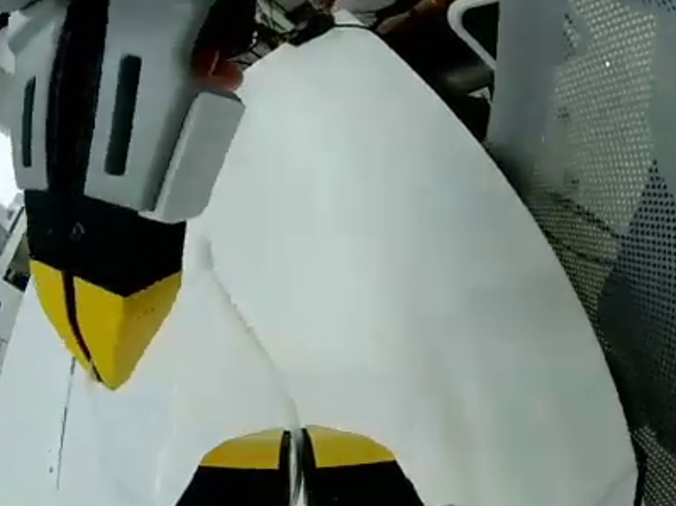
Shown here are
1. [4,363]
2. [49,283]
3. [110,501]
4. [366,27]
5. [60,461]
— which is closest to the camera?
[49,283]

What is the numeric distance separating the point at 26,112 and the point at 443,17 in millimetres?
828

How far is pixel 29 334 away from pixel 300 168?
805mm

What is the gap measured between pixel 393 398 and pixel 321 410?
0.166ft

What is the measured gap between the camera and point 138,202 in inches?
2.78

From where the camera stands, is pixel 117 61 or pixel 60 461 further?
pixel 60 461

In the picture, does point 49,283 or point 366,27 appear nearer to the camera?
point 49,283

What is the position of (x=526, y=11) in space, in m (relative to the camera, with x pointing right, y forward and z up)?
(0.128, 0.168, 0.154)

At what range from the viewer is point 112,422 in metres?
0.307

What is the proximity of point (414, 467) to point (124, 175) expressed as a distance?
196mm

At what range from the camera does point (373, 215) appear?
28.7 centimetres

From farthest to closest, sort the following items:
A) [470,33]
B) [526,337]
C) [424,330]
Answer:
1. [470,33]
2. [424,330]
3. [526,337]

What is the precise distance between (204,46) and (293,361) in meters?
0.223

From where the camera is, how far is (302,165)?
1.227ft

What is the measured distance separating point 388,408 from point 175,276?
157 millimetres

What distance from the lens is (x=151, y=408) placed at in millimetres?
290

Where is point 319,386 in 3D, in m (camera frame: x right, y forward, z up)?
(-0.011, 0.229, -0.090)

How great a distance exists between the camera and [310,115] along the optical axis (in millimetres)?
425

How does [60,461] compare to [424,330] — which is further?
[60,461]

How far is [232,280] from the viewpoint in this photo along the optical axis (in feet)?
1.083

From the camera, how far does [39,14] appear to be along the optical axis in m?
0.059

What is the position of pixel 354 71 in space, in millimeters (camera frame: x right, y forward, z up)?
(28, 433, 239)

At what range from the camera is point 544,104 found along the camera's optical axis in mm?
208
